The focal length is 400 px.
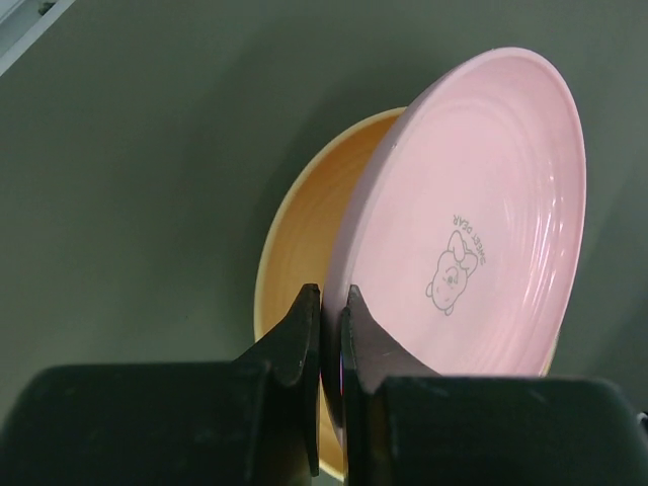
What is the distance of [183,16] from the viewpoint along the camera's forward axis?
0.181 meters

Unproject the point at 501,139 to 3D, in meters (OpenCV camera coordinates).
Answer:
(0.082, -0.050, 0.188)

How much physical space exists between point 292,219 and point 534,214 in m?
0.135

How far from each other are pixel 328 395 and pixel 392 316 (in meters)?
0.069

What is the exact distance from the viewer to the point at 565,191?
0.719ft

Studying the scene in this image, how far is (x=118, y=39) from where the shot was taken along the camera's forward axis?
17.1cm

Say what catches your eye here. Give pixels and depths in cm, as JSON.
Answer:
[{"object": "pink plate", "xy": [486, 203], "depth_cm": 19.8}, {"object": "yellow-orange plate", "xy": [305, 224], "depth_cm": 20.3}]

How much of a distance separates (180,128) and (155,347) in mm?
102

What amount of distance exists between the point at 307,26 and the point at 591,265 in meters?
0.266

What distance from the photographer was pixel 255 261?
198mm

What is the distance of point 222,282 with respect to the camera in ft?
0.628

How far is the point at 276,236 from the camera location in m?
0.198

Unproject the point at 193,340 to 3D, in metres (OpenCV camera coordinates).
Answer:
(-0.064, 0.046, 0.187)

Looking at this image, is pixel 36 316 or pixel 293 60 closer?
pixel 36 316

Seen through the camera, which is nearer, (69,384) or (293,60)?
(69,384)

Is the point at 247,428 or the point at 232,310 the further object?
the point at 232,310

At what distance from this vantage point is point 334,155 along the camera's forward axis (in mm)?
205

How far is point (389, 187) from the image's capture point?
153 mm
